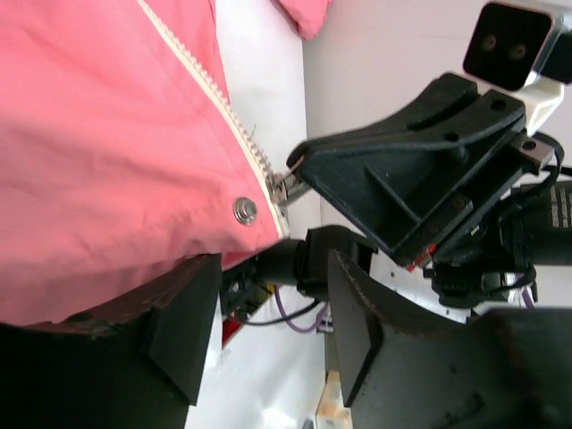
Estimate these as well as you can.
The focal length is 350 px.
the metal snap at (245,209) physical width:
1.1 cm
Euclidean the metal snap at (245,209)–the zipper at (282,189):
2.0 cm
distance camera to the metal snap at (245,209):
13.7 cm
